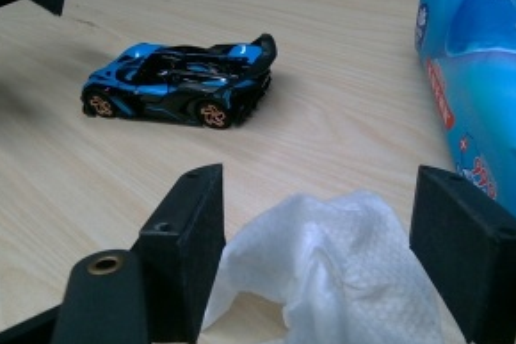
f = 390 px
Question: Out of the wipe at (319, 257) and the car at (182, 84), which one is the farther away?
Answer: The car is the more distant one.

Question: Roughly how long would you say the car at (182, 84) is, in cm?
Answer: About 13.0 centimetres.

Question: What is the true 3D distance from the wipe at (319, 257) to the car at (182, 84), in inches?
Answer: The distance is about 5.9 inches.

